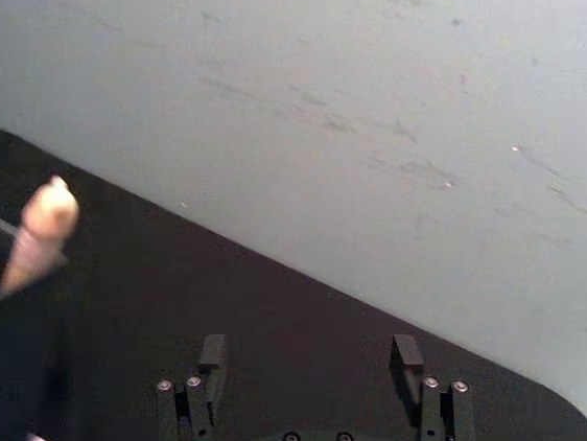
Which has the larger depth value, the spoon handle at (x=43, y=229) or pixel (x=202, y=282)? Use a full sentence.
=> Comparing how far the spoon handle at (x=43, y=229) and pixel (x=202, y=282) are from the camera, the farther is pixel (x=202, y=282).
How far away does pixel (x=100, y=425) sit from the point where this was shot? Give it in cm. Use a full sentence.
=> Looking through the camera, pixel (x=100, y=425) is about 25.6 cm away.
If I'm looking through this camera, how far away is pixel (x=330, y=309)? Give it in cm. Use a full sentence.
=> Pixel (x=330, y=309) sits 41.1 cm from the camera.
Could you estimate how far pixel (x=542, y=259) is from the camera? Give it in cm. Use a full sentence.
=> From the viewpoint of this photo, pixel (x=542, y=259) is 38.2 cm away.
I'd like the distance from the camera to pixel (x=554, y=286). Give it in cm. Use a full sentence.
=> Pixel (x=554, y=286) has a depth from the camera of 38.7 cm.
